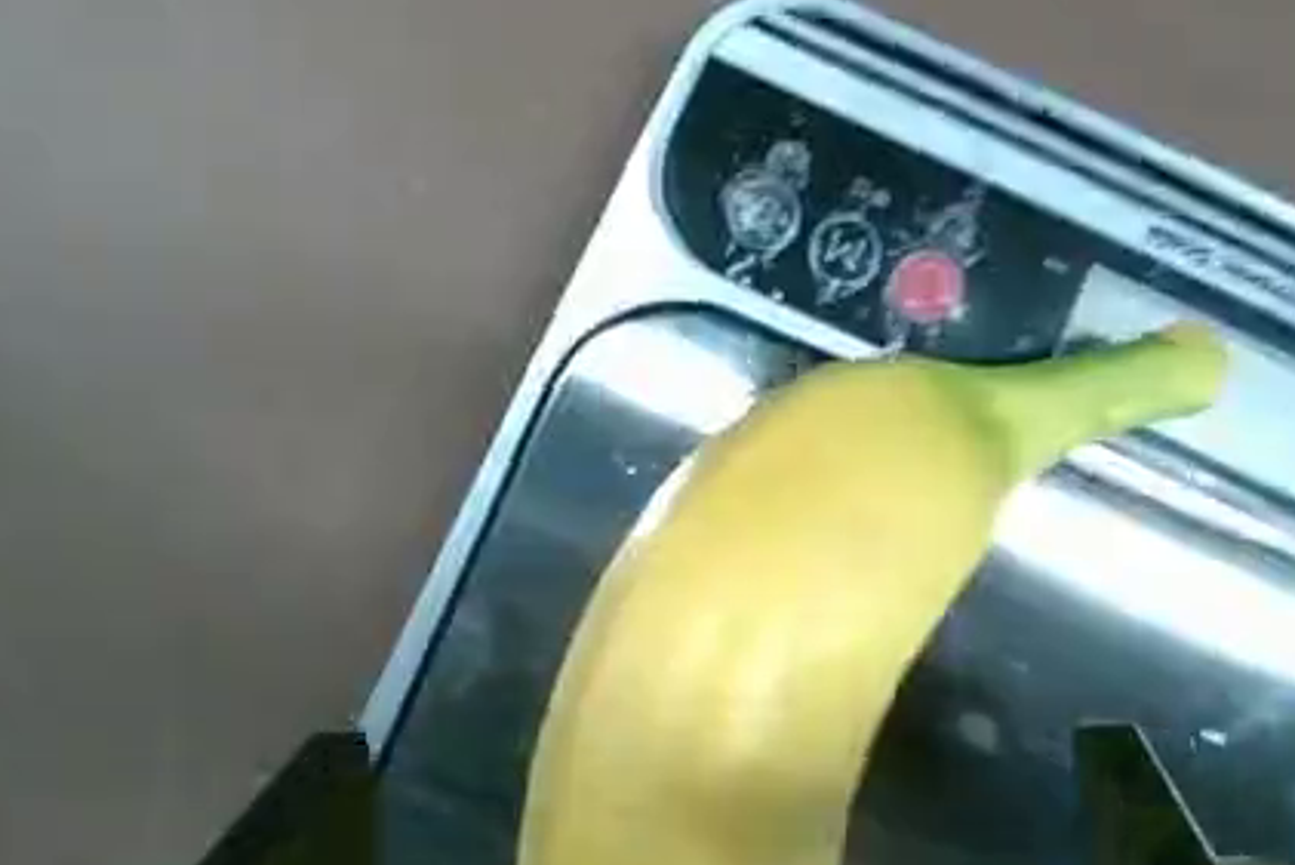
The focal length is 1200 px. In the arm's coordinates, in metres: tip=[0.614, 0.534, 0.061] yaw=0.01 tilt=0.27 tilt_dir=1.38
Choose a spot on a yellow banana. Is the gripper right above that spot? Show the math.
Yellow banana: at (770, 657)
Going straight down, the gripper lands at: (735, 736)
Offset right in the image: about 0.004 m
Offset up in the image: about 0.013 m
Image right, in the arm's axes = (cos(yaw), sin(yaw)) = (cos(0.01), sin(0.01)) = (1.000, 0.010)
Image up, in the arm's axes = (-sin(yaw), cos(yaw)) = (-0.010, 1.000)
Move = offset right * image right + offset up * image up = 0.004 * (1.000, 0.010) + 0.013 * (-0.010, 1.000) = (0.004, 0.013) m
Target = tip + move = (0.614, 0.534) + (0.004, 0.013) = (0.618, 0.547) m
Distance to move = sqrt(0.004^2 + 0.013^2) = 0.014 m
Lined up (within 0.02 m)? 0.014 < 0.02, so yes
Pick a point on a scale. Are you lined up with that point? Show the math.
Scale: at (1105, 315)
Going straight down, the gripper lands at: (735, 736)
Offset right in the image: about 0.061 m
Offset up in the image: about 0.060 m
Image right, in the arm's axes = (cos(yaw), sin(yaw)) = (cos(0.01), sin(0.01)) = (1.000, 0.010)
Image up, in the arm's axes = (-sin(yaw), cos(yaw)) = (-0.010, 1.000)
Move = offset right * image right + offset up * image up = 0.061 * (1.000, 0.010) + 0.060 * (-0.010, 1.000) = (0.060, 0.061) m
Target = tip + move = (0.614, 0.534) + (0.060, 0.061) = (0.674, 0.595) m
Distance to move = sqrt(0.060^2 + 0.061^2) = 0.086 m
Lined up (within 0.02 m)? 0.086 >= 0.02, so no
